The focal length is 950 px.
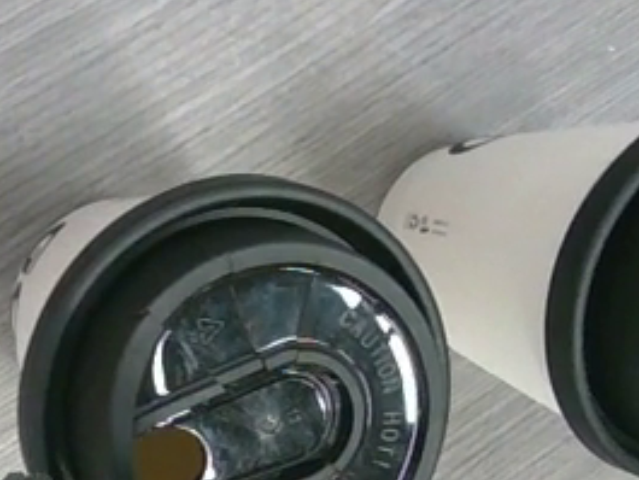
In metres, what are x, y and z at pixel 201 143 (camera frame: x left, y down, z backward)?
(0.035, -0.029, -0.287)

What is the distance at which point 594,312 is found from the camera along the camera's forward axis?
0.226m

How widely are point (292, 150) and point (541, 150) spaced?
7.4 cm

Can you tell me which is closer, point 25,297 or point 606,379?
point 606,379

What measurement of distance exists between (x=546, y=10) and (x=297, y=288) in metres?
0.197

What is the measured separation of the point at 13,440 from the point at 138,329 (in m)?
0.141

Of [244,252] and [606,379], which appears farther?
[606,379]

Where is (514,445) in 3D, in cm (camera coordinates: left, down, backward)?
(-7.1, 7.5, -35.7)

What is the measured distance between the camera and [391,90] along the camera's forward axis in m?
0.313

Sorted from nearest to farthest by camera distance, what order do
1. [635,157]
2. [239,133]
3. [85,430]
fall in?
[85,430]
[635,157]
[239,133]

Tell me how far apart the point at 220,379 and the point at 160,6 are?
14.6cm

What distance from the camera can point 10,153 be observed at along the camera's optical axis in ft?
0.861

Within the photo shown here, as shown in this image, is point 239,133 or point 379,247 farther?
point 239,133

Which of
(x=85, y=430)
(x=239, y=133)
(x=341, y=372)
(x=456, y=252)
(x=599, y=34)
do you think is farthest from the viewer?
(x=599, y=34)

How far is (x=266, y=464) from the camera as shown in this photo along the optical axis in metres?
0.175

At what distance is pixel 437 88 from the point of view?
0.321 m

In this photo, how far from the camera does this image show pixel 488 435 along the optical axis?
0.351 m

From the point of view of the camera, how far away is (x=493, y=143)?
0.298 metres

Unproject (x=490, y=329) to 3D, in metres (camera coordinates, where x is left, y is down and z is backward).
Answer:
(-0.044, 0.024, -0.256)

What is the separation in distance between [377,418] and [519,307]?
0.235ft

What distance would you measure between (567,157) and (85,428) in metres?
0.146

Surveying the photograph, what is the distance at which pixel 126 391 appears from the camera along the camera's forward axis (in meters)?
0.153

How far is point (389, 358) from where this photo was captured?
0.181 meters
